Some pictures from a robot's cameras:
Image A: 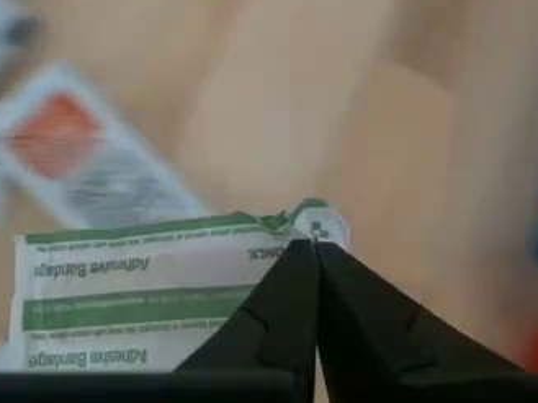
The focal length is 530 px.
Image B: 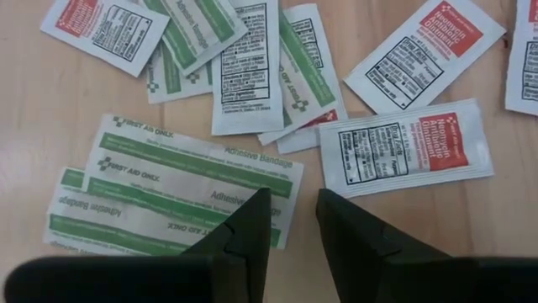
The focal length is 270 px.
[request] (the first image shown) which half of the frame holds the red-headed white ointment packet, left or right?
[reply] left
